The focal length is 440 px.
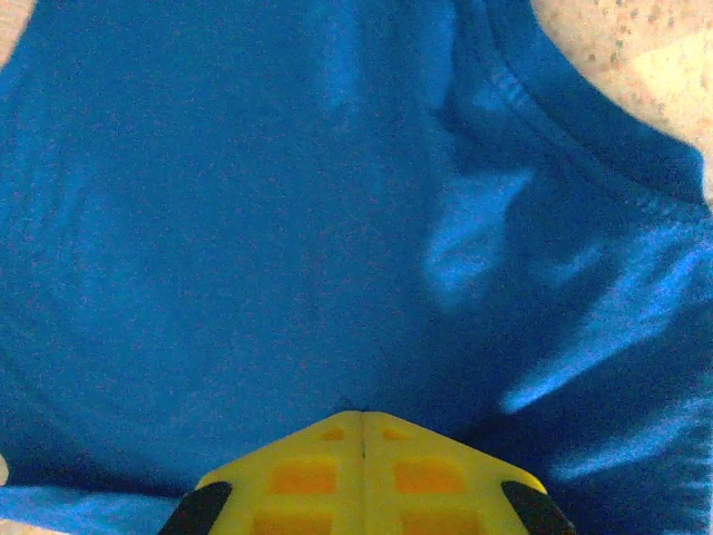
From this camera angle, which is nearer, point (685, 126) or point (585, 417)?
point (685, 126)

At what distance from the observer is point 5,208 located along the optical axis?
16.18 inches

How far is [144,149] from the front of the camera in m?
0.288

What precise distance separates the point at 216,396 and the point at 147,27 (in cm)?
23.7

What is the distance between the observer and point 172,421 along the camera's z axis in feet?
0.987

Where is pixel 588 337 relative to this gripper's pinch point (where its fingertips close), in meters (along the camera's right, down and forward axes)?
(0.081, -0.011, 0.063)

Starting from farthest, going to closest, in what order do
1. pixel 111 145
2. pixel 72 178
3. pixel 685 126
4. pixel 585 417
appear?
pixel 72 178 > pixel 111 145 > pixel 585 417 > pixel 685 126

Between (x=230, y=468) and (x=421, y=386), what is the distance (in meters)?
0.140

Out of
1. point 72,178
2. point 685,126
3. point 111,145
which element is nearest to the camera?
point 685,126

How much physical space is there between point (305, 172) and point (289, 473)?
0.558ft

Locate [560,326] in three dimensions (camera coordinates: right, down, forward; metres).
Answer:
(0.075, 0.020, 0.161)

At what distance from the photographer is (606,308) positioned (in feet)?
0.494

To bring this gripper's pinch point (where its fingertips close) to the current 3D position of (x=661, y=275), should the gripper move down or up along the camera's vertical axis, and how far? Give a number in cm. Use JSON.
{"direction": "up", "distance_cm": 3.3}

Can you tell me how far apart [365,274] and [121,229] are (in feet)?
0.668

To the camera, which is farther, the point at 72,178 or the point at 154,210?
the point at 72,178

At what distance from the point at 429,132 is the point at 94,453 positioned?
37.8 cm

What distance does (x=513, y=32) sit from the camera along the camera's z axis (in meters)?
0.160

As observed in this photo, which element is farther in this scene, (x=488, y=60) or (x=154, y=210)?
(x=154, y=210)

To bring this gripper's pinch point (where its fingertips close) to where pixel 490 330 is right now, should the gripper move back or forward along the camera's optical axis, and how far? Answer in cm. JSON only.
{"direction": "forward", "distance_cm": 8.5}

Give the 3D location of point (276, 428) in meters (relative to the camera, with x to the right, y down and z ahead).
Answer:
(-0.046, 0.089, 0.248)

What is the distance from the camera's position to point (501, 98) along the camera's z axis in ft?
0.539

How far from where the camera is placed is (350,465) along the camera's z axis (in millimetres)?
68

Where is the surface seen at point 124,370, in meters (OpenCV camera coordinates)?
(-0.177, 0.074, 0.327)

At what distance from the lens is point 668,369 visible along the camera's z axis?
14.5cm

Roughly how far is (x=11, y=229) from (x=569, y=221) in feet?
1.566

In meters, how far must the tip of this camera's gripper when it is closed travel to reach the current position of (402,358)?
0.110

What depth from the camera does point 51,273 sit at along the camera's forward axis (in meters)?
0.374
